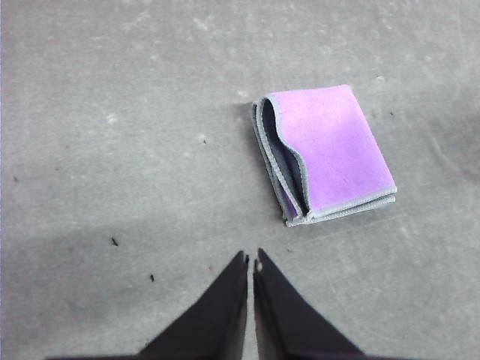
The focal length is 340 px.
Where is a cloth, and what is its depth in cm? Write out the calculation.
Location: (328, 172)
Edge pixels: (302, 90), (343, 215)
Size in pixels = sqrt((343 - 302)^2 + (215 - 90)^2) = 132 px
Actual size: about 12.5 cm
Depth = focal length * actual size / size in pixels = 340 * 12.5 / 132 = 32.2 cm
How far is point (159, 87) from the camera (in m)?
0.320
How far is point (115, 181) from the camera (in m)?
0.275
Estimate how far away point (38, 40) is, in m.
0.307
